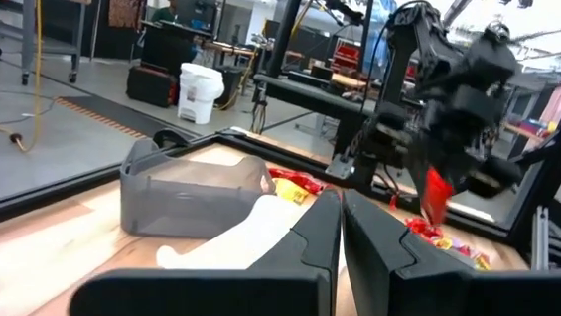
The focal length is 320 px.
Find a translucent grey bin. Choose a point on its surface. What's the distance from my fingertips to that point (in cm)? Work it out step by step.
Where the fingertips would meet: at (341, 202), depth ≈ 11.0 cm
Translucent grey bin: at (188, 198), depth ≈ 39.8 cm
Ahead = object depth - fingertip depth = 39.8 - 11.0 = 28.8 cm
Right of the fingertips ≈ -16.3 cm
Down from the fingertips ≈ 4.6 cm
Distance = √(ahead² + right² + down²) = √(28.8² + (-16.3)² + 4.6²) = 33.4 cm
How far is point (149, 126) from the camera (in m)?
3.244
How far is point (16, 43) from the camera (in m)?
4.087
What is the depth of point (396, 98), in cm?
70.8
